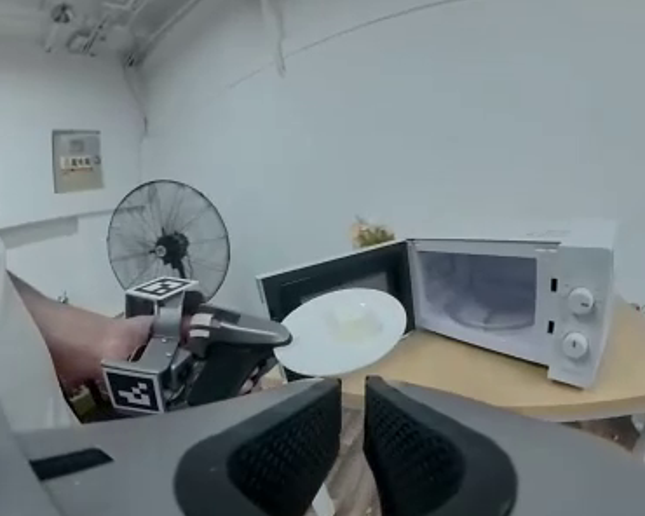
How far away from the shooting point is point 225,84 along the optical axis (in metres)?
1.690

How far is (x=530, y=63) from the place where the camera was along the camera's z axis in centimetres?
83.8

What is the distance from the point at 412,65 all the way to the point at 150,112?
8.054 feet

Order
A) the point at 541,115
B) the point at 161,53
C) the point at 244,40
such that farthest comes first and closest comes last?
the point at 161,53, the point at 244,40, the point at 541,115

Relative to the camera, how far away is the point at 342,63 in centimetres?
127.6

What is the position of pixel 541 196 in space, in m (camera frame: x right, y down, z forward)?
(1.000, -0.282, 0.953)

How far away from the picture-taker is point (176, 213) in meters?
1.473

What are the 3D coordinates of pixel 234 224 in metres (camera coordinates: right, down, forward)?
(-0.632, -0.239, 1.851)

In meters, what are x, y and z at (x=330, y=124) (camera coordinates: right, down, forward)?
(0.033, -0.749, 1.379)

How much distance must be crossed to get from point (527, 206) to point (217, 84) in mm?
2195

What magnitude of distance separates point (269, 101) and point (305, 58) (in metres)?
0.359

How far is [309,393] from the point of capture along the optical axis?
9.4cm

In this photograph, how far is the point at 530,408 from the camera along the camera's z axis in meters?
0.314

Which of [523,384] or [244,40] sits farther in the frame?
[244,40]

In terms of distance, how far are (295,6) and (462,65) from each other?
119.1 centimetres

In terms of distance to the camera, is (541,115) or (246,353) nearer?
(246,353)

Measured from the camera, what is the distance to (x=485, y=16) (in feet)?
2.868

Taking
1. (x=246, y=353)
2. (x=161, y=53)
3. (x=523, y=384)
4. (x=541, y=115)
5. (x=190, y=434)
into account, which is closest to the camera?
(x=190, y=434)

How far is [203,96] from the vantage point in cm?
181.8

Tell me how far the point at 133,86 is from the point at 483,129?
3.165m

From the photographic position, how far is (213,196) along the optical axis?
6.263 ft

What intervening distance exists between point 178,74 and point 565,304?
288.2 cm

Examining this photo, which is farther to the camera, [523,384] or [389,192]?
[389,192]
